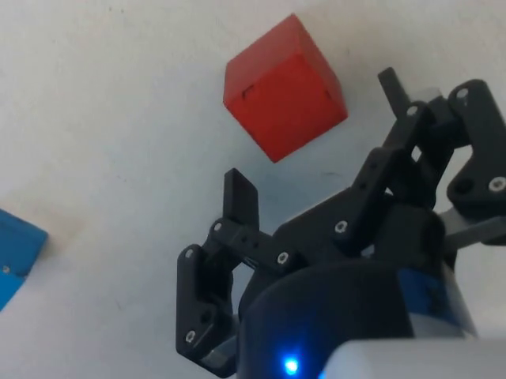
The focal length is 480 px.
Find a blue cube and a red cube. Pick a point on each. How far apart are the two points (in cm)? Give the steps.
Blue cube: at (16, 253), depth: about 35.1 cm
Red cube: at (282, 86), depth: about 24.5 cm
Gap in the image plane: about 21.0 cm
Depth gap = 35.1 - 24.5 = 10.6 cm
Distance = sqrt(gap in the image plane^2 + depth gap^2) = sqrt(21.0^2 + 10.6^2) = 23.5 cm
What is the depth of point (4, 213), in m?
0.364
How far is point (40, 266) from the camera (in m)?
0.404
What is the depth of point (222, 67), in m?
0.293
